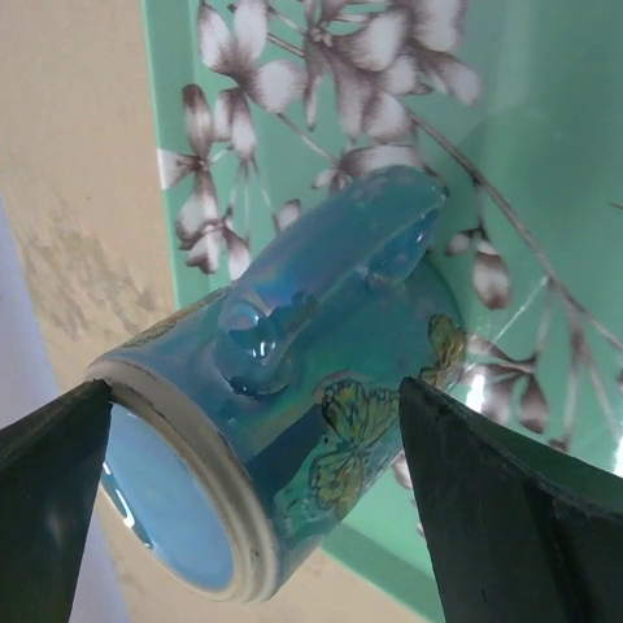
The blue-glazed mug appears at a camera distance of 5.2 inches.
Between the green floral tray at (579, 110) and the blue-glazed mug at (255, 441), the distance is 4.9 inches.
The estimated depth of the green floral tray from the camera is 5.9 inches.
